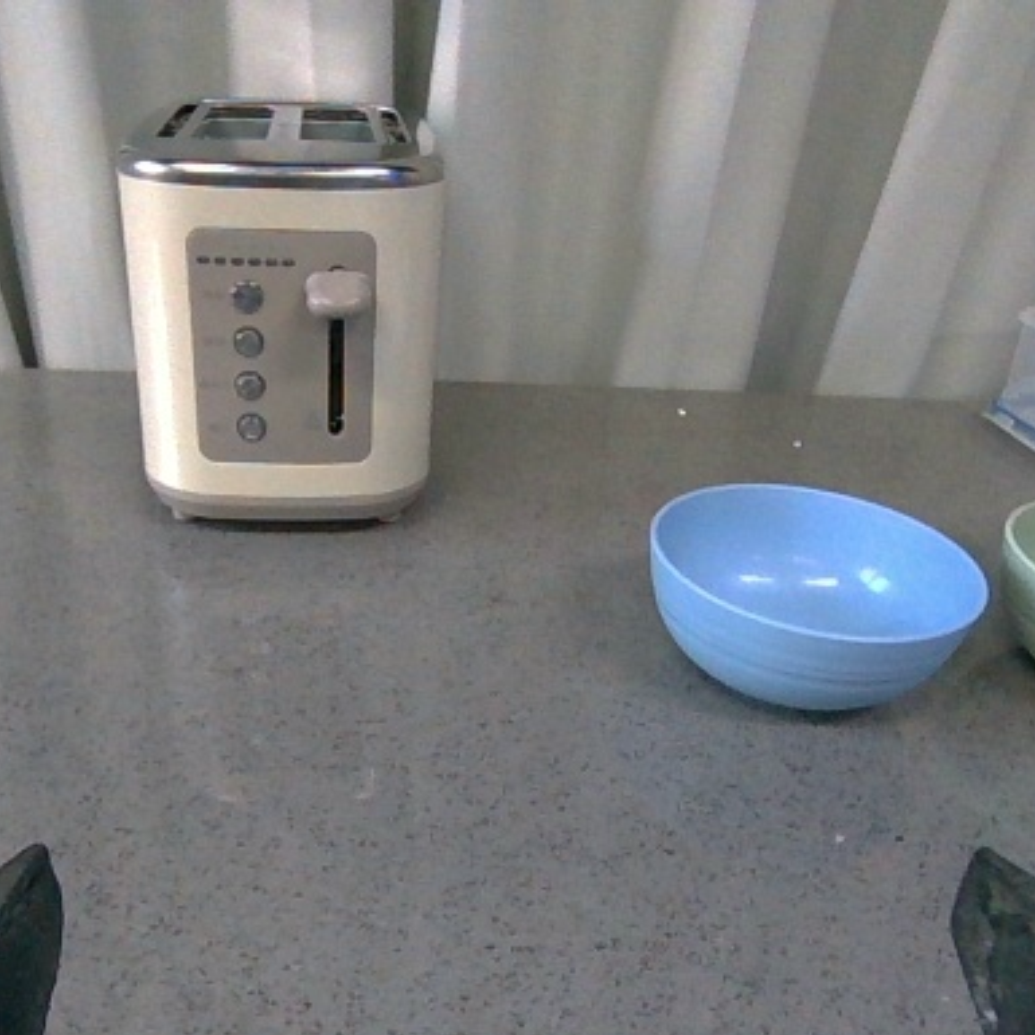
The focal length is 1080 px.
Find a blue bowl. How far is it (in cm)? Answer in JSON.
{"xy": [813, 598], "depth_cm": 48.8}
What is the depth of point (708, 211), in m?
0.706
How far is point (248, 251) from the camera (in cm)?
47.6
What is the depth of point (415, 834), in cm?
37.2
